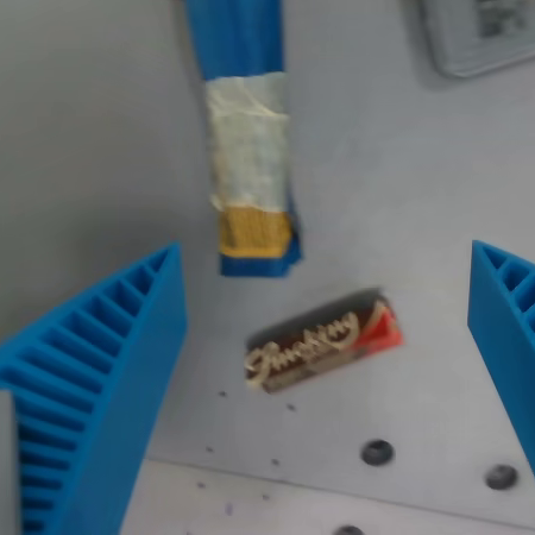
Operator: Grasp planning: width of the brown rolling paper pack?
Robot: 3.0cm
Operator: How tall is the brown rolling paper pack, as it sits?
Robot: 1.9cm
